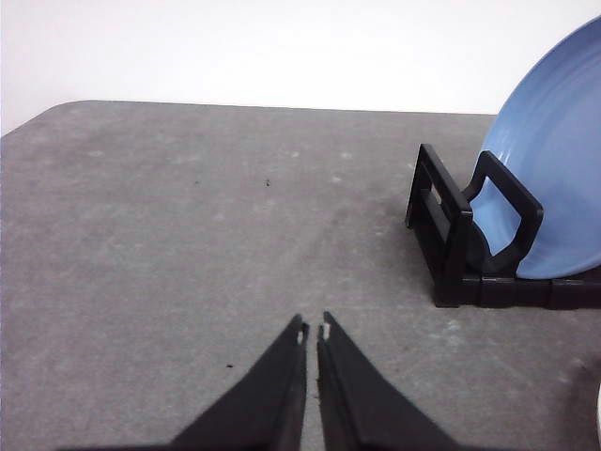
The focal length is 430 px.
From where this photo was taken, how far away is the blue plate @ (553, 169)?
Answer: Approximately 34.5 centimetres
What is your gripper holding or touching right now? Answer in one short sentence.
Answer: Your gripper doesn't appear to be holding anything.
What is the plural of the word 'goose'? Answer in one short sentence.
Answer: The plural of 'goose' is 'geese'.
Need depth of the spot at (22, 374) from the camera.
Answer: Approximately 24.7 centimetres
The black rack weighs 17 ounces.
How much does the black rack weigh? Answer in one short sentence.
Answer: The black rack weighs 17 ounces.
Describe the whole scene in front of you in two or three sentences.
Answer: A grey, speckled surface fills most of the view, with a pale wall behind it. On the right, a light blue plate stands upright in a black rack, and part of a pale object shows at the lower right edge. Your dark gripper fingers reach in from the bottom.
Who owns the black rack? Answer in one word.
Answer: Unknown
